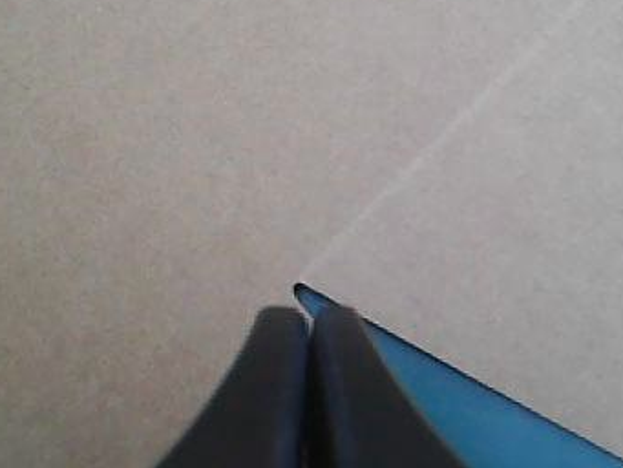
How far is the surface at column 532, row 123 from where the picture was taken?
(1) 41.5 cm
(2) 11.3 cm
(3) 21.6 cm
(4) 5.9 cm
(3) 21.6 cm
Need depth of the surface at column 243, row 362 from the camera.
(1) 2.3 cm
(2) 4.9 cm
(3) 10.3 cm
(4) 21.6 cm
(3) 10.3 cm
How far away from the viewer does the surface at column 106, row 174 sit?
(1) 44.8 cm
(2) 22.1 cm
(2) 22.1 cm
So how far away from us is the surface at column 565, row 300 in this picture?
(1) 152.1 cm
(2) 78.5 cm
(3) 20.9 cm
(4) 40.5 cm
(3) 20.9 cm
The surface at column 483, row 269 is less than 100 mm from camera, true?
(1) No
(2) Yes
(1) No
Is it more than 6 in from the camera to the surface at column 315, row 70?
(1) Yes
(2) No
(1) Yes
